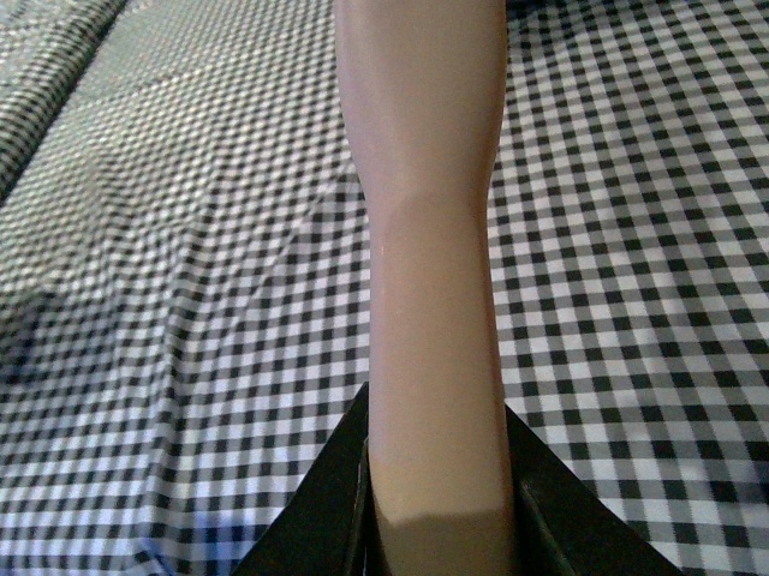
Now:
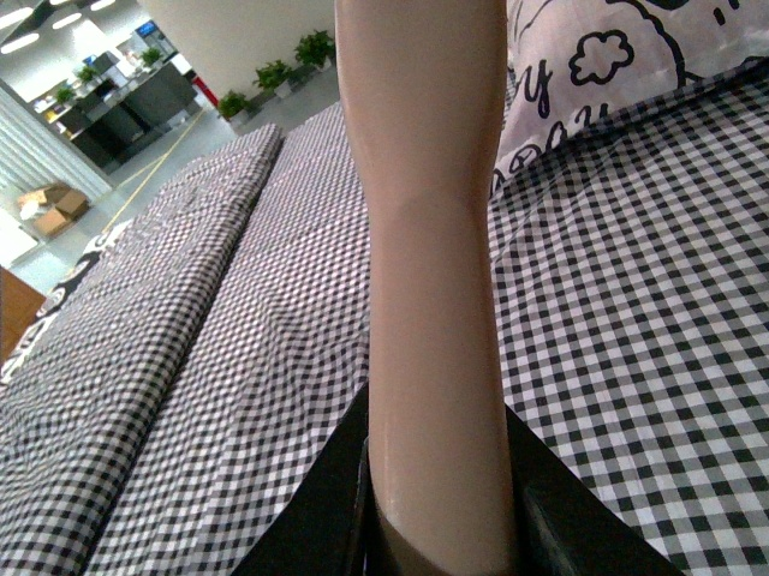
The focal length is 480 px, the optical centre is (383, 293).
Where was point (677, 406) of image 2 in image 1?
[522, 349]
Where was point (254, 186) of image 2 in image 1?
[105, 8]
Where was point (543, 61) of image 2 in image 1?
out of view
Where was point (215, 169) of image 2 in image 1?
out of view
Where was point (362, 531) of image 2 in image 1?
on the gripper
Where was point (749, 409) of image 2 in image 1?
[595, 362]
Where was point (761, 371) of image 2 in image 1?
[619, 318]
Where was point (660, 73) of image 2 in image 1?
out of view
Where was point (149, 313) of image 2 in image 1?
out of view
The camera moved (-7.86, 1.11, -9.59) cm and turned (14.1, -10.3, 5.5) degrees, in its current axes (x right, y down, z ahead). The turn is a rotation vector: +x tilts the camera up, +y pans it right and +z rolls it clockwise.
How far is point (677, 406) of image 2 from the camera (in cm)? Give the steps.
Match in image 1: (522, 349)
Lens distortion: small
With the camera's turn undone = (522, 349) rotated by (-14.1, 10.3, -5.5) degrees = (646, 464)
Disparity in y = 464 − 406 = 58 px
Pixels from centre = 464 − 293 = 171 px
Depth = (focal length × move down − pixels from centre × move ahead) ÷ disparity = (480 × 1.11 − 171 × (-9.59)) ÷ 58 = (532.8 − (-1639.89)) ÷ 58 = 2172.69 ÷ 58 = 37.5 cm
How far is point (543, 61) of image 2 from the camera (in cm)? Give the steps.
Match in image 1: out of view, so can't triangulate
Depth ≈ 59.1 cm
